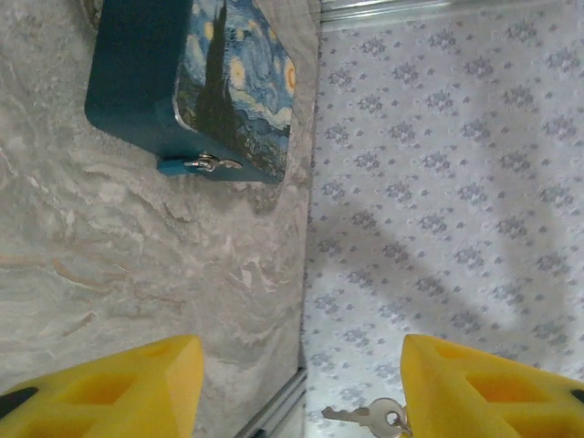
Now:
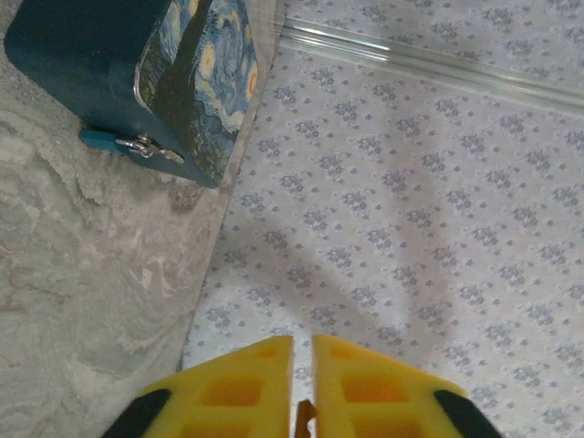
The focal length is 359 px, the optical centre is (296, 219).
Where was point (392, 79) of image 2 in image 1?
[448, 23]
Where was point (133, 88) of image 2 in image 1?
[175, 117]
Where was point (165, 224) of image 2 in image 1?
[252, 227]
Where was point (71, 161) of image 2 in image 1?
[156, 190]
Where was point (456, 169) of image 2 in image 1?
[548, 96]
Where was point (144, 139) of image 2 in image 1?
[205, 156]
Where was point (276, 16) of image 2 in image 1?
[311, 5]
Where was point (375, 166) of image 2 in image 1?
[450, 120]
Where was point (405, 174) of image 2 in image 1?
[486, 119]
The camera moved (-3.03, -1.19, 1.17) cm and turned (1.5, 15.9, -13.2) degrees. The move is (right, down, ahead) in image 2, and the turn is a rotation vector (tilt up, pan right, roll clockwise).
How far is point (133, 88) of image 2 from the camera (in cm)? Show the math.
In image 1: (175, 117)
Lens distortion: small
Without the rotation = (175, 117) rotated by (-1.5, -15.9, 13.2) degrees = (83, 73)
Parallax in x = 83 - 133 = -50 px
Pixels from centre = 83 - 296 = -213 px
Depth = (focal length * move right - pixels from centre * move ahead) / parallax = (359 * (-3.03) - (-213) * 1.17) / (-50) = (-1087.77 - (-249.21)) / (-50) = -838.56 / (-50) = 16.8 cm
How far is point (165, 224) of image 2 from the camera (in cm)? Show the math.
In image 1: (252, 227)
Lens distortion: small
Without the rotation = (252, 227) rotated by (-1.5, -15.9, 13.2) degrees = (143, 214)
Parallax in x = 143 - 165 = -22 px
Pixels from centre = 143 - 296 = -153 px
Depth = (focal length * move right - pixels from centre * move ahead) / parallax = (359 * (-3.03) - (-153) * 1.17) / (-22) = (-1087.77 - (-179.01)) / (-22) = -908.76 / (-22) = 41.3 cm
